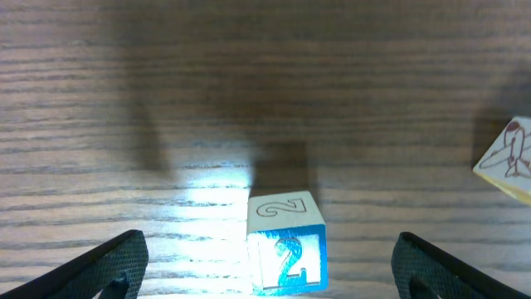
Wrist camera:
side shift to align with the block located at [286, 232]:
0.8 cm to the right
the block located at [286, 232] observed depth:
9.7 cm
